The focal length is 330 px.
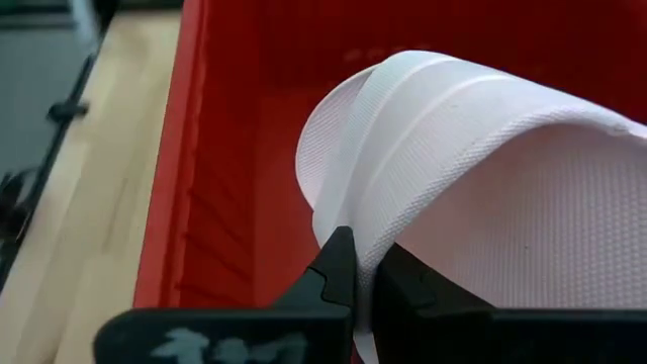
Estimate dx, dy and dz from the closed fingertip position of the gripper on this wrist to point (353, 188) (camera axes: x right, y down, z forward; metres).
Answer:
(-0.001, -0.017, 0.006)

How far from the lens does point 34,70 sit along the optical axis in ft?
1.82

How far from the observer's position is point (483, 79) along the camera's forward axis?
0.299 feet

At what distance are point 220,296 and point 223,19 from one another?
0.28 metres

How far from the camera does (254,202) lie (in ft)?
1.40

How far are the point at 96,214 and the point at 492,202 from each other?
0.49m

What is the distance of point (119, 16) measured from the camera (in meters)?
0.63

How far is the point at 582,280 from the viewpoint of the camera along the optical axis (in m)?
0.12

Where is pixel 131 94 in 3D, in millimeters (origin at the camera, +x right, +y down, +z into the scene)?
(-322, -149, 541)

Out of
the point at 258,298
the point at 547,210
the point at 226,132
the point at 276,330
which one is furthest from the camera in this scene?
the point at 258,298

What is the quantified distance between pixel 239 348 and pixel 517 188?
13.0 centimetres

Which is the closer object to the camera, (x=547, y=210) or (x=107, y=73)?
(x=547, y=210)

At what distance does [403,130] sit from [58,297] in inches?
19.04

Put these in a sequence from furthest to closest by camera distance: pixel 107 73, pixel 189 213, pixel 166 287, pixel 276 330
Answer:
pixel 107 73
pixel 189 213
pixel 166 287
pixel 276 330

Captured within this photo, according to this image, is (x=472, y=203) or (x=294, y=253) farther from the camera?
(x=294, y=253)

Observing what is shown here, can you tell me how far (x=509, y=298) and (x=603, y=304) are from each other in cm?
3.0

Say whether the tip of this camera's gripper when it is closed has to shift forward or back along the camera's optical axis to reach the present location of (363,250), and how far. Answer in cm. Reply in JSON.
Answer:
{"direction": "back", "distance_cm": 2.4}

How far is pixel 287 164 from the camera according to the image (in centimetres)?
46.2

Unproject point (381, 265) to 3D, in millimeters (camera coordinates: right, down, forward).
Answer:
(14, 20, 79)

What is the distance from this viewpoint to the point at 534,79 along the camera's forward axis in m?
0.44

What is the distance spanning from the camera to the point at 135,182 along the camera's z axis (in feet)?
1.53

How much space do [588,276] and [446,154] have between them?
0.287 ft

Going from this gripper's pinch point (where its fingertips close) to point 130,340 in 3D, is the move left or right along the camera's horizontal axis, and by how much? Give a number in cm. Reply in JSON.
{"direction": "left", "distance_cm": 3.2}

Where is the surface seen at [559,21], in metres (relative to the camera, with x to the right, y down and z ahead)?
(0.277, -0.192, 0.382)

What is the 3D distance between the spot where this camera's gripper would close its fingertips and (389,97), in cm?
5.0

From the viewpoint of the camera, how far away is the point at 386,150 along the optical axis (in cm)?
10.1
